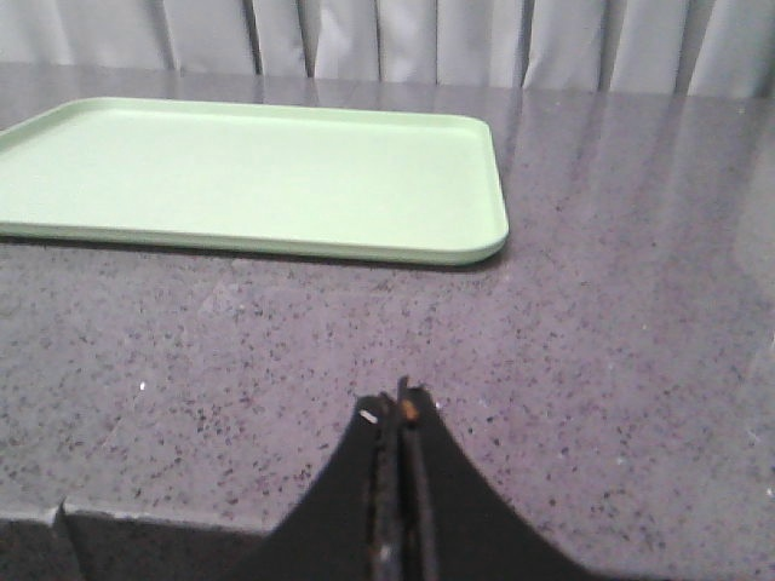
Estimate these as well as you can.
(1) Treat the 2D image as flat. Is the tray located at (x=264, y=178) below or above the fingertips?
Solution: above
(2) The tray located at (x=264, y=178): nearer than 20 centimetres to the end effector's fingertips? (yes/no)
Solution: no
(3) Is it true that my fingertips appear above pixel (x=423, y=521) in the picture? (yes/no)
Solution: yes
